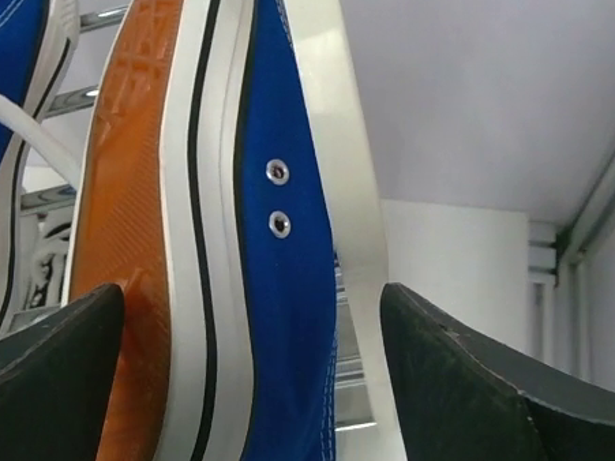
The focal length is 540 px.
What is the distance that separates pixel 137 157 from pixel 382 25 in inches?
11.47

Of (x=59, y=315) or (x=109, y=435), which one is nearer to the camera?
(x=59, y=315)

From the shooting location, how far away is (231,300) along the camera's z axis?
14.2cm

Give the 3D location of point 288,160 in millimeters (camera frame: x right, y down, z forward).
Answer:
(-6, -21, 162)

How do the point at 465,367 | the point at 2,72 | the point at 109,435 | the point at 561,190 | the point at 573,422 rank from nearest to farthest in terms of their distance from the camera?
1. the point at 573,422
2. the point at 465,367
3. the point at 109,435
4. the point at 2,72
5. the point at 561,190

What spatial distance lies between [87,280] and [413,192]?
18.21 inches

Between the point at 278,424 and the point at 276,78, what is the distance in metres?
0.102

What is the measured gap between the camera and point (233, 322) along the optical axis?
5.53 inches

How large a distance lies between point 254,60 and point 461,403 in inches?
4.49

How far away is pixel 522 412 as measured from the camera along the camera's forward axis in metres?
0.074

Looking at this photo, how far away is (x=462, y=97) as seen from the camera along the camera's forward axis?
1.475ft

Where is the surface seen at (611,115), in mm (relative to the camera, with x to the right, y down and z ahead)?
(239, -91, 437)

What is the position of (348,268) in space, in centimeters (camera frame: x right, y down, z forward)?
(1.3, 1.2, 17.9)

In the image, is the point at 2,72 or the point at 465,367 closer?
the point at 465,367

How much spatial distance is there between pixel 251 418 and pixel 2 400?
0.259 feet

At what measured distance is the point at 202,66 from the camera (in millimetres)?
156

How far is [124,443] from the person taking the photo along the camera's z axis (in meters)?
0.135

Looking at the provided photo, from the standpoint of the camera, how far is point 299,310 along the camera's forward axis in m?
0.155

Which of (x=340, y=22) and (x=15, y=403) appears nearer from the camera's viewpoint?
(x=15, y=403)

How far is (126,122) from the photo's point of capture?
172 millimetres

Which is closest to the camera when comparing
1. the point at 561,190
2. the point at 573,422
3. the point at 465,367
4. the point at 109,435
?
the point at 573,422

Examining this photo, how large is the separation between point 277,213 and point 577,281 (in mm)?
488

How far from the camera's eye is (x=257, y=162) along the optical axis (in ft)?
0.511
